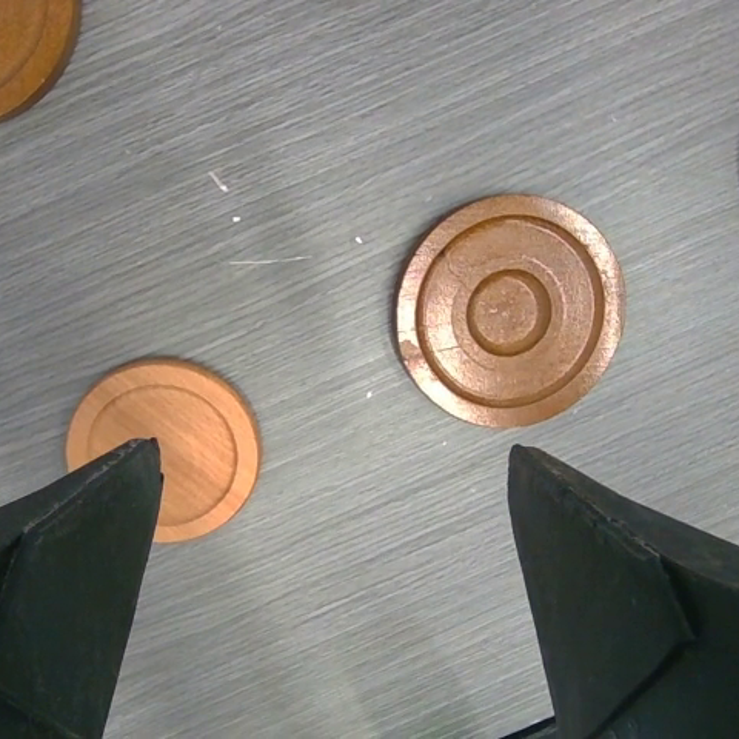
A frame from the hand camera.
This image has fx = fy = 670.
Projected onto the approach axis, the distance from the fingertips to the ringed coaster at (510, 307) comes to 0.143 m.
